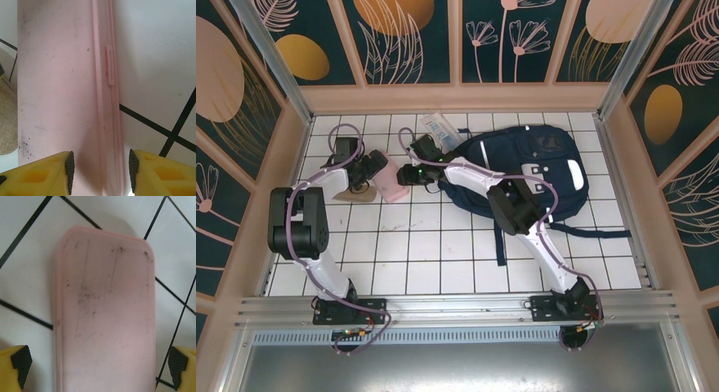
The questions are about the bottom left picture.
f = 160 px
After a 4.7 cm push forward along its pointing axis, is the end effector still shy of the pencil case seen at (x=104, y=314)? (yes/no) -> no
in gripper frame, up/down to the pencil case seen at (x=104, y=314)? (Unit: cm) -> up 0.5 cm
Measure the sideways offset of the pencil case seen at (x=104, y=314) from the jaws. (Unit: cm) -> right 0.4 cm
